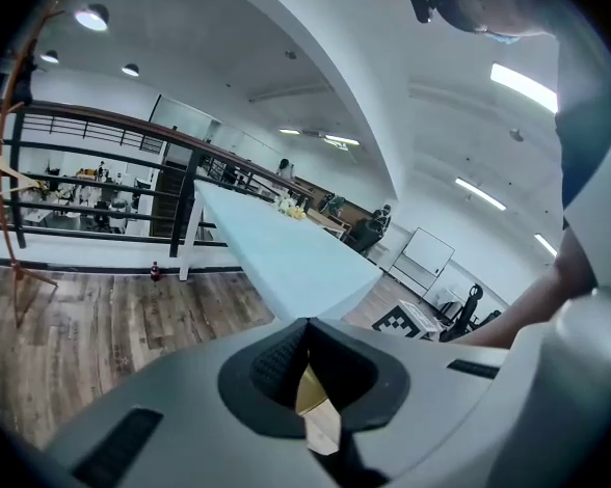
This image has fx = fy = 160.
quick q: the surface at column 413, row 285 farther from cam than the surface at column 307, row 270? (yes/no)
=> yes
Looking at this photo, what's the depth of the surface at column 434, row 201?
=> 3.60 metres
Tell me the distance between the camera and the surface at column 357, row 150.
=> 4.72 metres
What's the distance from my viewpoint to the surface at column 447, row 216?
=> 3.40 metres
Answer this for the image: the surface at column 417, row 142 closer to the camera than the surface at column 431, row 248? (yes/no)
=> yes
